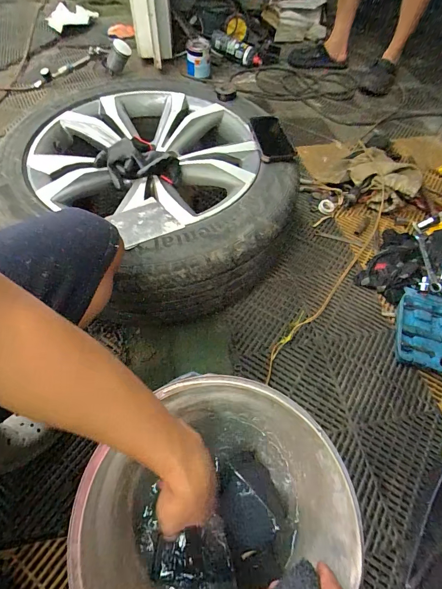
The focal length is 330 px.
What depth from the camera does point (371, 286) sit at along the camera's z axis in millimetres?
865

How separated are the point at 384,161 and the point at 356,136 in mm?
301

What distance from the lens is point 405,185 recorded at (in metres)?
0.988

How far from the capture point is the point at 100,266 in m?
0.455

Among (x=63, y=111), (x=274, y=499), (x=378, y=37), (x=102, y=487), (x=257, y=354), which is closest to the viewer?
(x=102, y=487)

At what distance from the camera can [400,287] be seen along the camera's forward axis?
33.09 inches

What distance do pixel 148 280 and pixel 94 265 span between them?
0.173 m

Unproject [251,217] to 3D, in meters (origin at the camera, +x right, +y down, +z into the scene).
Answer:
(0.062, -0.154, 0.662)

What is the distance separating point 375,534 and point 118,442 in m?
0.534

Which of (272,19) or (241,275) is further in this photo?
(272,19)

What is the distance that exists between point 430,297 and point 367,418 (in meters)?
0.361

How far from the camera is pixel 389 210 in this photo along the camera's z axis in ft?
3.280

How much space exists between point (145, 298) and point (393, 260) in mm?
648

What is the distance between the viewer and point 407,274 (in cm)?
84.9

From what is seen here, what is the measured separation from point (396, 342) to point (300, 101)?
1.086 meters

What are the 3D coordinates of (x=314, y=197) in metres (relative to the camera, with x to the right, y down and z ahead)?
(0.296, -0.307, 1.048)

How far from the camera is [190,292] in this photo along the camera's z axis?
0.669 m

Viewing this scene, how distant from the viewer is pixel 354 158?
3.523 ft

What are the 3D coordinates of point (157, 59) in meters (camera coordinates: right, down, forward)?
(-0.270, -1.000, 1.406)

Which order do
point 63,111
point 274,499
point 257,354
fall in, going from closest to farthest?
point 274,499
point 257,354
point 63,111

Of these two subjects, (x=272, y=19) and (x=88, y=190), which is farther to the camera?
(x=272, y=19)

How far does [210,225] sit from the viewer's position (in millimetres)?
648

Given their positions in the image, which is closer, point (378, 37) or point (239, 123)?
point (239, 123)
